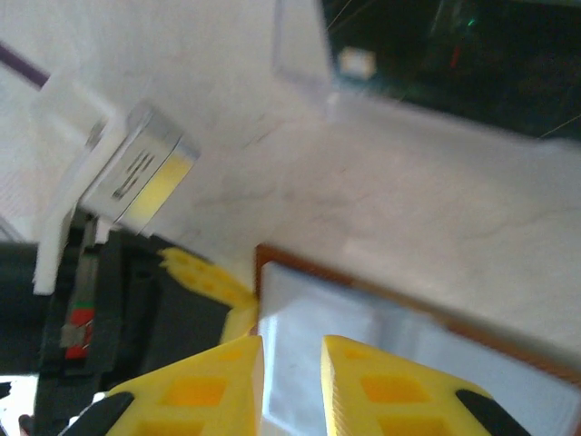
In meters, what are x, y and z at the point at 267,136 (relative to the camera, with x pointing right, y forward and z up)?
(-0.009, 0.177, 0.041)

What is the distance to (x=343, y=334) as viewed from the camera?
0.163 meters

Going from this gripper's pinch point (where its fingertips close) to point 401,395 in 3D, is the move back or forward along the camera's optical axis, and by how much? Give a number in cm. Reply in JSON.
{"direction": "back", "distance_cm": 2.3}

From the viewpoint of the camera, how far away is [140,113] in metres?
0.124

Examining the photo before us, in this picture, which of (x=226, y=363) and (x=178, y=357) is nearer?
(x=226, y=363)

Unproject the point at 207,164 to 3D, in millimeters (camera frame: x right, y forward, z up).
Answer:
(-46, 208, 32)

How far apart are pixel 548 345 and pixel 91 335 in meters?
0.161

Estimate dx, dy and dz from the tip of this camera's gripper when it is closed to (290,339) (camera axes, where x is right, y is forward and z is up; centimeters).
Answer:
(0.1, 9.1, -2.7)

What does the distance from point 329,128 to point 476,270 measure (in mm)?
83

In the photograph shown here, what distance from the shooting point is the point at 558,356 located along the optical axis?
0.126 metres

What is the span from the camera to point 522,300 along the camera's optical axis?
0.128m

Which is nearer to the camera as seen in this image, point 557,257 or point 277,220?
point 557,257

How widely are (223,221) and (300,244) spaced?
0.054m

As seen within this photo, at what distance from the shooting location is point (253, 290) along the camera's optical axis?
20.9cm

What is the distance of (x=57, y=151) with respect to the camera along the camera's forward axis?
1.044 feet

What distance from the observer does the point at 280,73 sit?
0.164m

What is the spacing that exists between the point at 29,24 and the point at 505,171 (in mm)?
362

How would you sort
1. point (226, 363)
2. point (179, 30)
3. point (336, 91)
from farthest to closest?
point (179, 30)
point (336, 91)
point (226, 363)

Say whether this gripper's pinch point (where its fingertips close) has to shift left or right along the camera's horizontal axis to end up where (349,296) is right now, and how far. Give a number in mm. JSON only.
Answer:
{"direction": "right", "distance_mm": 27}

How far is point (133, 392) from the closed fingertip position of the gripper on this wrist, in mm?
41

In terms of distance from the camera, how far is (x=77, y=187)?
0.119m

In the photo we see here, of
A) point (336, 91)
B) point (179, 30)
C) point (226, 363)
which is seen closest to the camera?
point (226, 363)

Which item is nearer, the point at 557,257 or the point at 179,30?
the point at 557,257

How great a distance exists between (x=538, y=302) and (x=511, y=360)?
26 millimetres

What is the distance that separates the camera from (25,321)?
0.133 metres

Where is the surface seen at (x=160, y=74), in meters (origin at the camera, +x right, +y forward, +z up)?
(-0.076, 0.213, 0.087)

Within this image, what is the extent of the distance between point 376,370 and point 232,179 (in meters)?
0.146
